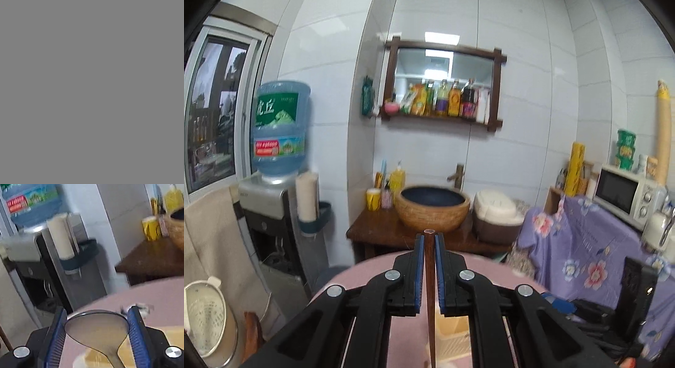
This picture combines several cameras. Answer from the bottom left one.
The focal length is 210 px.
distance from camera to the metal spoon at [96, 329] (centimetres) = 12.7
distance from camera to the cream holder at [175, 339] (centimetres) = 26.2
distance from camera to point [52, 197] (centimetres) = 89.6
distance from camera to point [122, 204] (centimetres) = 95.5
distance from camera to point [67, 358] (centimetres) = 49.5
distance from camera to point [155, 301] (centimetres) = 58.4
